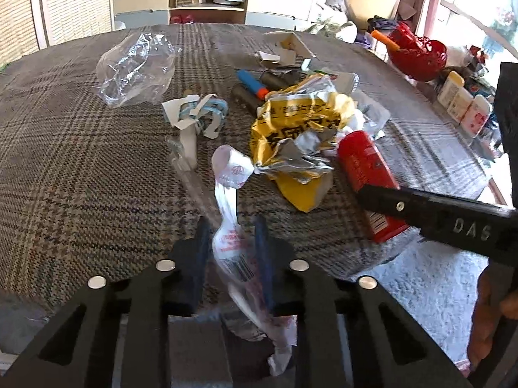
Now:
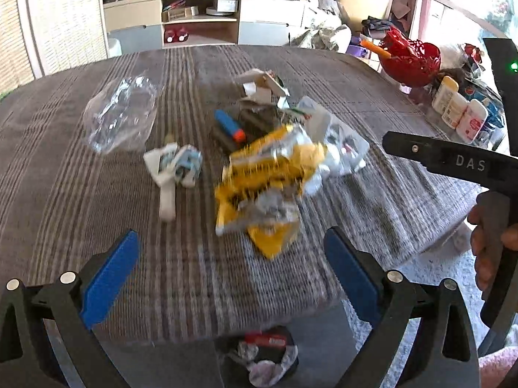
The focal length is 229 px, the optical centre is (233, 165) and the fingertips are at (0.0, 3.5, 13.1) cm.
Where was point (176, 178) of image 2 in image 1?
[198, 128]
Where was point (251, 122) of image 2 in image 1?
[274, 83]
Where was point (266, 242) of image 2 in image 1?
[299, 195]
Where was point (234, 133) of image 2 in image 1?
[258, 91]
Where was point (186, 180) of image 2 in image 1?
[208, 131]
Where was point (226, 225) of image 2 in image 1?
[263, 164]
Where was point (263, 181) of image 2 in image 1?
[300, 121]
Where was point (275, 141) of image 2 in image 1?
[311, 85]
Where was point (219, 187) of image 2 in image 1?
[257, 123]
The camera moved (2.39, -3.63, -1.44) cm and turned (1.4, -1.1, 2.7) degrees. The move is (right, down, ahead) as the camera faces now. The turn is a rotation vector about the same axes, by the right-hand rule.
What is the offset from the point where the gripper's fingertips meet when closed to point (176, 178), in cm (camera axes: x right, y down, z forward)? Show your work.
In image 1: (198, 128)
Lens distortion: small
Corrected for the turn = (198, 128) rotated by (-1.4, 1.1, -2.7) degrees = (201, 135)
Shift in y = 135 − 178 = -43 px
Pixels from centre = 135 − 165 = -30 px
Depth = (focal length × move down − pixels from centre × move ahead) ÷ shift = (229 × (-3.63) − (-30) × (-1.44)) ÷ (-43) = (-831.27 − 43.2) ÷ (-43) = -874.47 ÷ (-43) = 20.3 cm
Right of the camera ≈ -5.2 cm
Down from the camera ≈ 1.2 cm
From the fingertips = (right, down, depth) − fingertips = (-5.2, 1.2, 20.3) − (0.0, 3.5, 13.1) = (-5.2, -2.3, 7.2) cm
Between the fingers? no
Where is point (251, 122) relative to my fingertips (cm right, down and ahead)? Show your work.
In image 1: (274, 83)
Lens distortion: too large to triangulate
Estimated depth ≈ 24.6 cm
Right of the camera ≈ 2.0 cm
Down from the camera ≈ -4.8 cm
From the fingertips = (right, down, depth) − fingertips = (2.0, -4.8, 24.6) − (0.0, 3.5, 13.1) = (2.0, -8.3, 11.5) cm
Between the fingers? no
